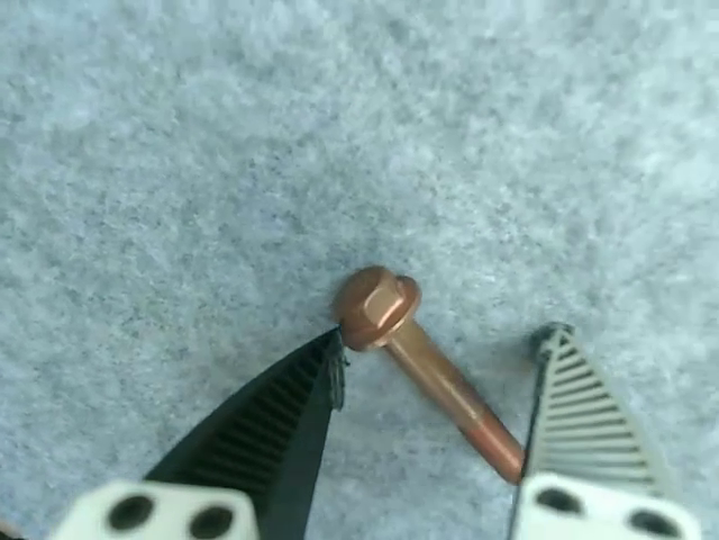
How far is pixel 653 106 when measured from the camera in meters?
0.096

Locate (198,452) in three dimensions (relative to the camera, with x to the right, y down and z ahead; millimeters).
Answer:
(-28, 32, 89)

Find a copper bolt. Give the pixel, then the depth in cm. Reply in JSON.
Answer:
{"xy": [433, 372], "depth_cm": 12.3}

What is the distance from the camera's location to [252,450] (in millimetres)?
92

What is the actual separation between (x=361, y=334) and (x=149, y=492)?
52mm

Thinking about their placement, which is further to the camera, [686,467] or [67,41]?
[686,467]

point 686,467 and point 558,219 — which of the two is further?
point 686,467

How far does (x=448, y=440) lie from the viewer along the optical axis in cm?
14.2

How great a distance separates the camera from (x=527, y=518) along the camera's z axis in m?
0.068

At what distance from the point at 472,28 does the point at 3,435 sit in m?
0.179

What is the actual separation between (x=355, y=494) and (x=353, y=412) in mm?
34

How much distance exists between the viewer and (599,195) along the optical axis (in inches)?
4.14

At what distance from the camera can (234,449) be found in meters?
0.091

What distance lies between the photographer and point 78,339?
0.139 m

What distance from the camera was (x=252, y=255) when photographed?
121 millimetres

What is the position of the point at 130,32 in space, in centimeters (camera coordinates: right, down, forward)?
(-4.5, -4.6, 9.9)

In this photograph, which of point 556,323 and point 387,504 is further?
point 387,504
